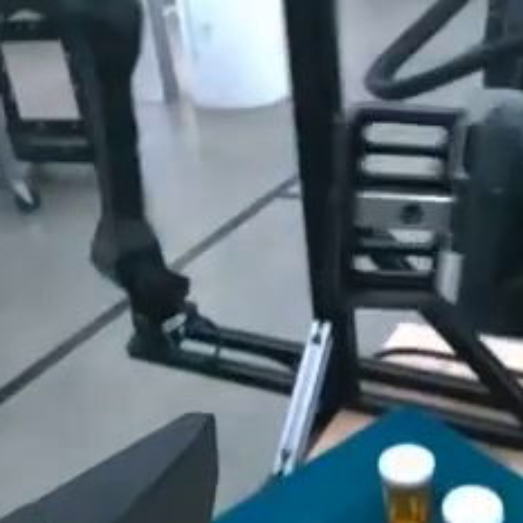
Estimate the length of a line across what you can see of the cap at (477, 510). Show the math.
Real size ≈ 4.5 cm
Opposite edges: (443, 510), (501, 510)
Apparent size = 501 - 443 = 58 px
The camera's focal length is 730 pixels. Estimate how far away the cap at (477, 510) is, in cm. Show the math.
Depth = focal length × real size / apparent size = 730 × 4.5 / 58 = 56.6 cm
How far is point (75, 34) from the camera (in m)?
0.706
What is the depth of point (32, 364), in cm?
243.4
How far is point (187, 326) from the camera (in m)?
0.888
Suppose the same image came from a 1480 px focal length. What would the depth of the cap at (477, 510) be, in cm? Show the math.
Depth = focal length × real size / apparent size = 1480 × 4.5 / 58 = 114.8 cm
